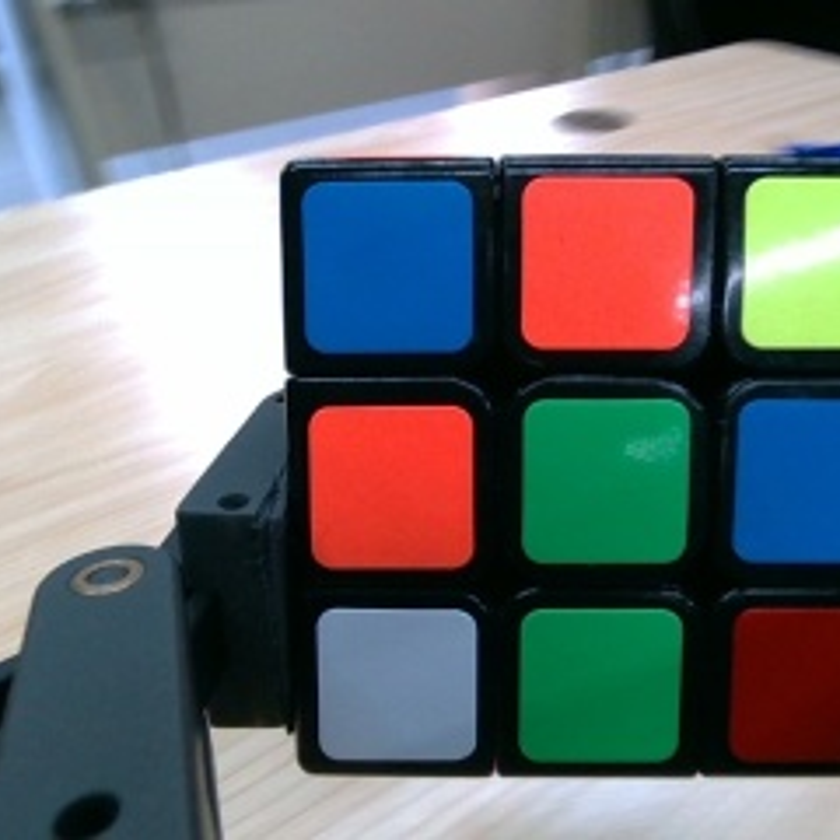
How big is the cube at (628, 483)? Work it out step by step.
True size ≈ 1.6 cm
Edge pixels: (523, 483), (687, 483)
Size in pixels = 687 - 523 = 164 px
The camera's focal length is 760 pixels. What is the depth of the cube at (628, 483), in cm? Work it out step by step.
Distance = focal length × true size / size in pixels = 760 × 1.6 / 164 = 7.4 cm
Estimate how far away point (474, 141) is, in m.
0.471
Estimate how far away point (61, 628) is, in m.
0.063
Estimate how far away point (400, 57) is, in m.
1.587
